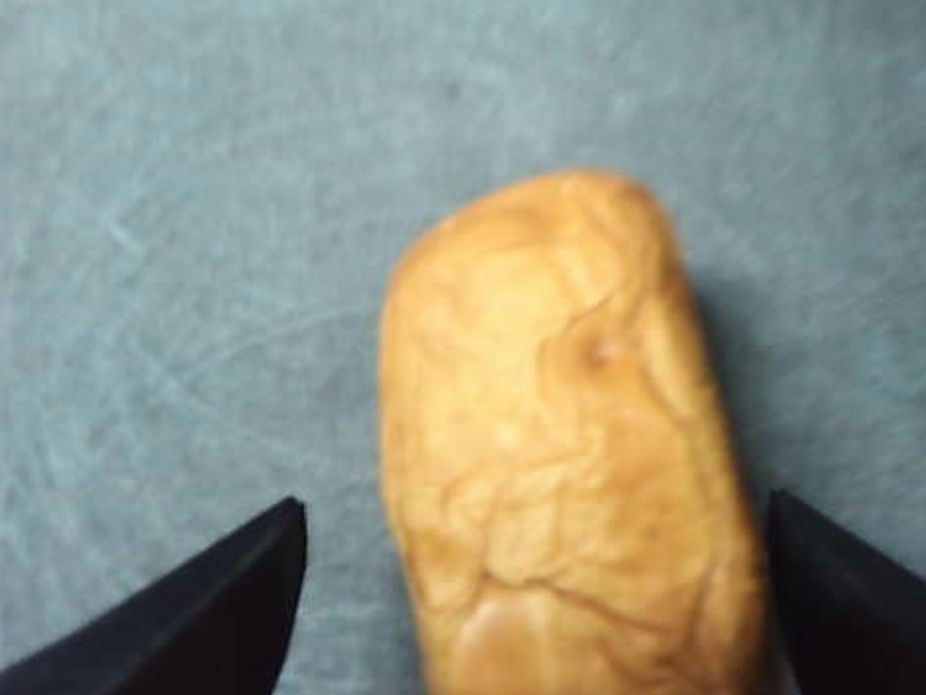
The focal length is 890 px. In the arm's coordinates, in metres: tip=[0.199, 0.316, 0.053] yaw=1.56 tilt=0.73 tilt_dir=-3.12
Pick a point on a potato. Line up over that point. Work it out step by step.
Potato: at (569, 494)
Going straight down, the gripper lands at: (542, 524)
Error right in the image ≈ 0.003 m
Error up in the image ≈ 0.001 m
Image right, in the arm's axes = (cos(yaw), sin(yaw)) = (cos(1.56), sin(1.56)) = (0.011, 1.000)
Image up, in the arm's axes = (-sin(yaw), cos(yaw)) = (-1.000, 0.011)
Move = error right · image right + error up · image up = 0.003 · (0.011, 1.000) + 0.001 · (-1.000, 0.011) = (-0.001, 0.003) m
Goal = tip + move = (0.199, 0.316) + (-0.001, 0.003) = (0.198, 0.319) m
Length of the move = √((-0.001)² + 0.003²) = 0.003 m
Already lined up (within 0.02 m)? 0.003 < 0.02, so yes
